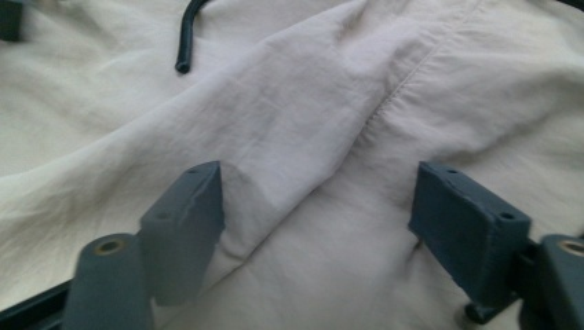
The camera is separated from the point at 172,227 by 6 centimeters.
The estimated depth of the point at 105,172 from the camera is 10 centimeters.
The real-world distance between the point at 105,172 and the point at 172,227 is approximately 5 centimeters.
